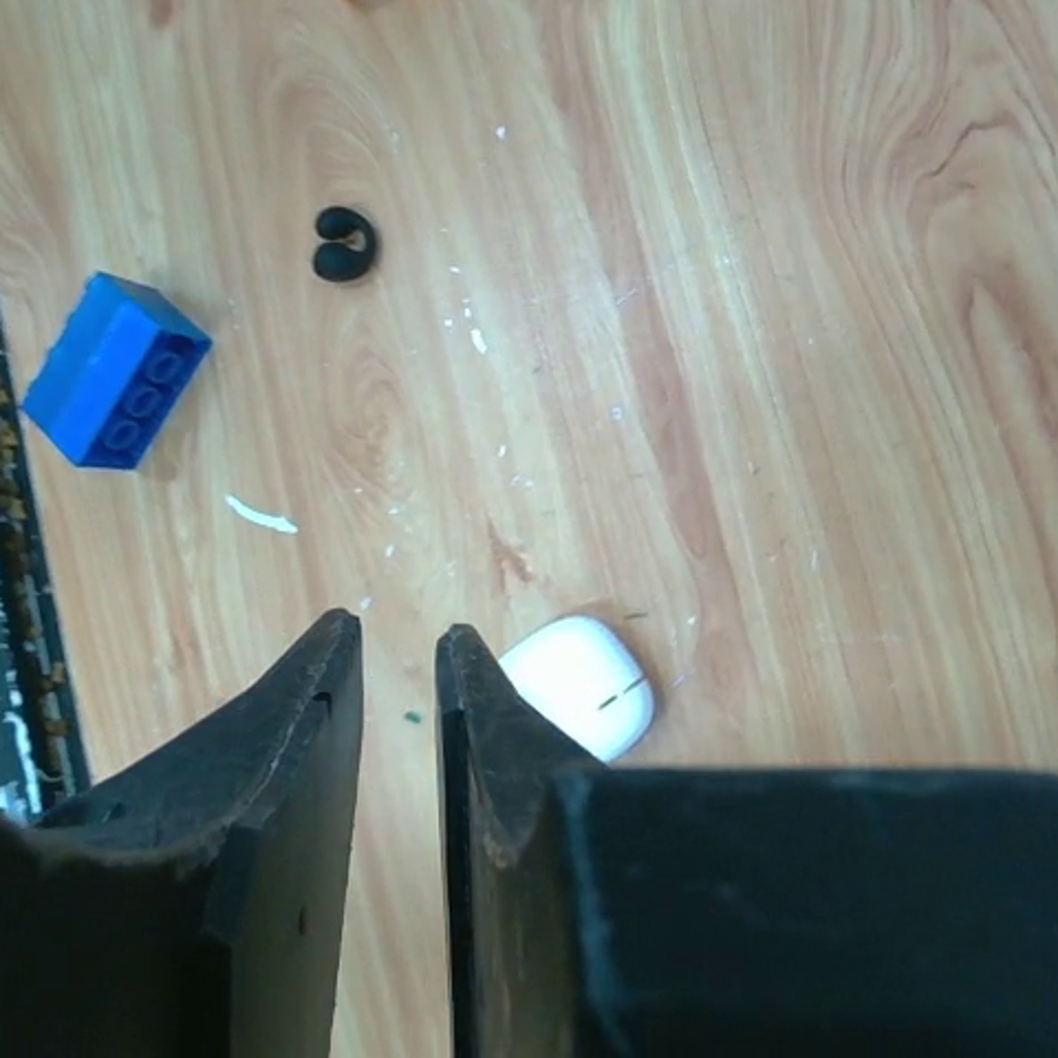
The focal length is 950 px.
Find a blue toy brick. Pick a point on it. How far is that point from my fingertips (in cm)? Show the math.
Where the fingertips would meet: at (395, 638), depth ~ 14.9 cm
Blue toy brick: at (128, 351), depth ~ 34.4 cm
Forward = object depth - fingertip depth = 34.4 - 14.9 = 19.5 cm
Right of the fingertips ~ -10.5 cm
Down from the fingertips ~ -8.1 cm
Distance = sqrt(forward**2 + right**2 + down**2) = sqrt(19.5**2 + (-10.5)**2 + (-8.1)**2) = 23.6 cm
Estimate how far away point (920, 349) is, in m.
0.268
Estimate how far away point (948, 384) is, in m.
0.265
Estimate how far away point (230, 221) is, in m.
0.364
